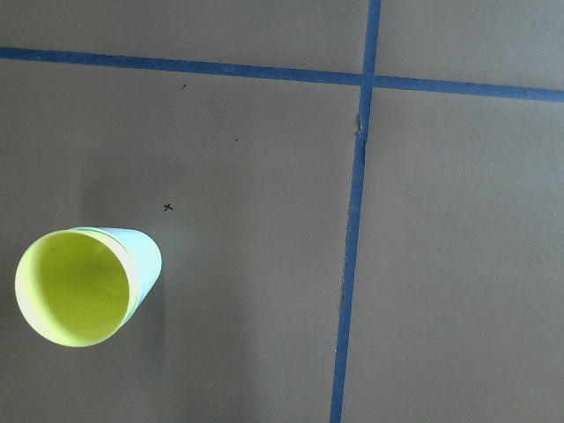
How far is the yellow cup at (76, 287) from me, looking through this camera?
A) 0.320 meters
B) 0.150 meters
A
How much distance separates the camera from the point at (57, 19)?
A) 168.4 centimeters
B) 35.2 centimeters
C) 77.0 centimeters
B
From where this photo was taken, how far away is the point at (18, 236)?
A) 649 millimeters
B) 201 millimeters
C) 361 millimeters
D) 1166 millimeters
C
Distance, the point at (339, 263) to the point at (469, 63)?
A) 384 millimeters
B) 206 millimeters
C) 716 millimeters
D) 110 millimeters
B
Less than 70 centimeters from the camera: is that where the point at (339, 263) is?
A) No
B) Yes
B
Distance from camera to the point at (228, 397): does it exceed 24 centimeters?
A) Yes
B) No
A
